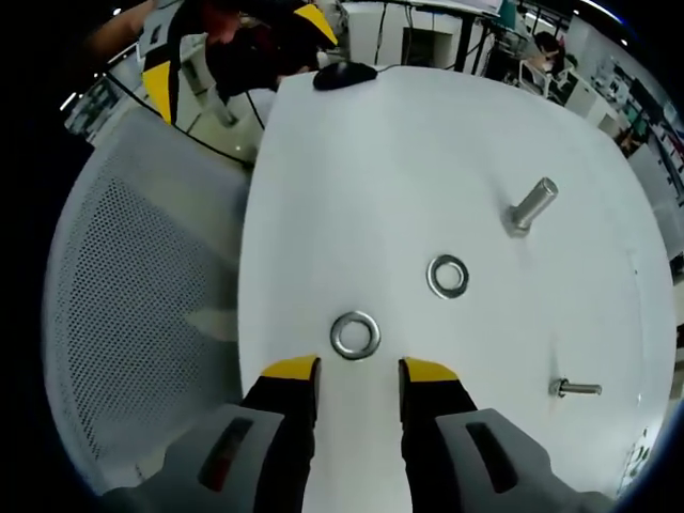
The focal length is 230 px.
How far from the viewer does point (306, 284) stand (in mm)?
168

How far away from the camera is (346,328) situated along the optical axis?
155 millimetres

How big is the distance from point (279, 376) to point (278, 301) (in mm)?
90

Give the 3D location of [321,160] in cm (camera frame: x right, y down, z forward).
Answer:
(-2.9, -10.3, 21.5)

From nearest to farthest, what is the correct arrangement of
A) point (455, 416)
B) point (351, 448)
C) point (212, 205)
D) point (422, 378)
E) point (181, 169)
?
point (455, 416)
point (422, 378)
point (351, 448)
point (181, 169)
point (212, 205)

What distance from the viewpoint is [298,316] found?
16.0 centimetres

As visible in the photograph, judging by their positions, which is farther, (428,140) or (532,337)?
(428,140)

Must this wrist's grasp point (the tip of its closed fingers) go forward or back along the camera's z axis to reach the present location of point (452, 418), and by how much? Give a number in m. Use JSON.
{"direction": "back", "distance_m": 0.070}

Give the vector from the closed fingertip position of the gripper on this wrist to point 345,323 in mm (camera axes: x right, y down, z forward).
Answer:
(-7, -18, 30)

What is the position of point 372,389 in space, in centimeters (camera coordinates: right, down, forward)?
(1.5, 8.8, 13.8)

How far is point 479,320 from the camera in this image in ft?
0.490

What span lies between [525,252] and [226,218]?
0.945 ft

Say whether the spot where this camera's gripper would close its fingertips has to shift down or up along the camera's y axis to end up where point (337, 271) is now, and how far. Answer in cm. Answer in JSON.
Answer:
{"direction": "up", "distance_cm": 5.4}

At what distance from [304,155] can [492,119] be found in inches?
11.18

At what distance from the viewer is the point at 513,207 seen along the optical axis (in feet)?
0.553

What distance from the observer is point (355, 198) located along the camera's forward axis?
194 millimetres

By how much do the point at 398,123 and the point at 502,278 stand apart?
207mm

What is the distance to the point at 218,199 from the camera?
19.1 cm

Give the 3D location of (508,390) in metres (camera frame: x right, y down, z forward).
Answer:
(0.125, 0.102, 0.125)

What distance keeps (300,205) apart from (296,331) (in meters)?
0.108

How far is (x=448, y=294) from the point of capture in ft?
0.518

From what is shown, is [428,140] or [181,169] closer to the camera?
[181,169]

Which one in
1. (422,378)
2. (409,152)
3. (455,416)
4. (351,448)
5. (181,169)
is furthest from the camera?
(409,152)

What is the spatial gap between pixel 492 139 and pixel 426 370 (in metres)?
0.291

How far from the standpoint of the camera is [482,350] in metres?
0.141

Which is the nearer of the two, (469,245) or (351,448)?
(351,448)

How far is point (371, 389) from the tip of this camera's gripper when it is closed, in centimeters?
3.1
